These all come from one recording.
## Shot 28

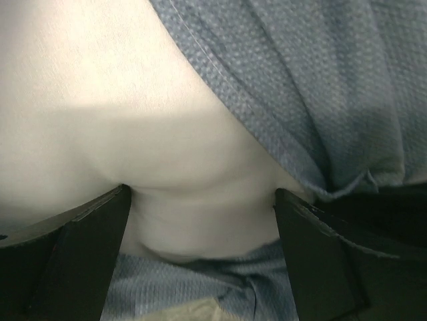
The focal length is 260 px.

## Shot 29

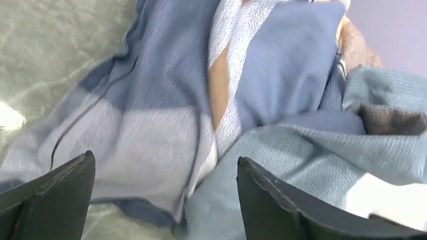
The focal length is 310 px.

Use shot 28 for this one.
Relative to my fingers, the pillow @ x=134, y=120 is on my left.
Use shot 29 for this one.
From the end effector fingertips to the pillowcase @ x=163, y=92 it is 9 cm.
